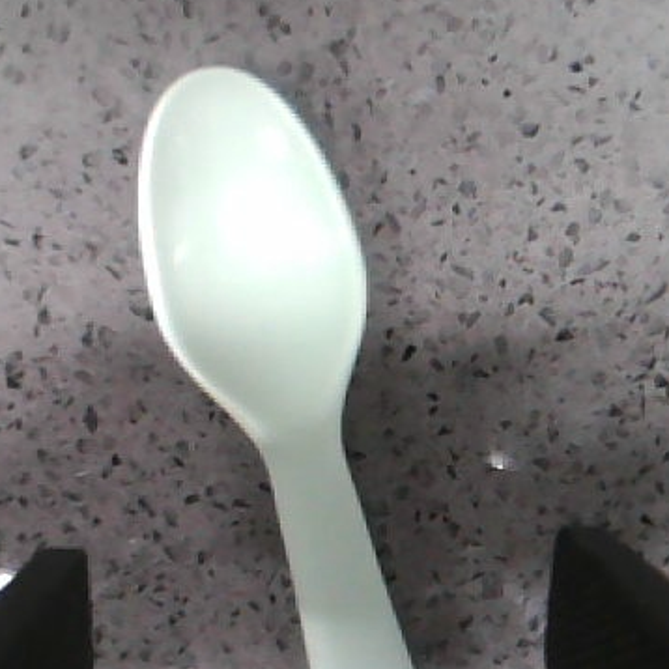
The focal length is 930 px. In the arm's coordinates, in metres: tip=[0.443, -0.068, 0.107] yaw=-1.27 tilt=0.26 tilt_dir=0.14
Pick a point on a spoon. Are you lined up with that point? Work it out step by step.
Spoon: at (251, 255)
Going straight down, the gripper lands at: (305, 540)
Gap right in the picture ≈ -0.009 m
Gap up in the picture ≈ 0.045 m
Picture right, in the arm's axes = (cos(yaw), sin(yaw)) = (cos(-1.27), sin(-1.27)) = (0.296, -0.955)
Picture up, in the arm's axes = (-sin(yaw), cos(yaw)) = (0.955, 0.296)
Move = gap right × picture right + gap up × picture up = -0.009 × (0.296, -0.955) + 0.045 × (0.955, 0.296) = (0.040, 0.022) m
Target = tip + move = (0.443, -0.068) + (0.040, 0.022) = (0.483, -0.046) m
Length of the move = √(0.040² + 0.022²) = 0.046 m
Lined up (within 0.02 m)? 0.046 ≥ 0.02, so no
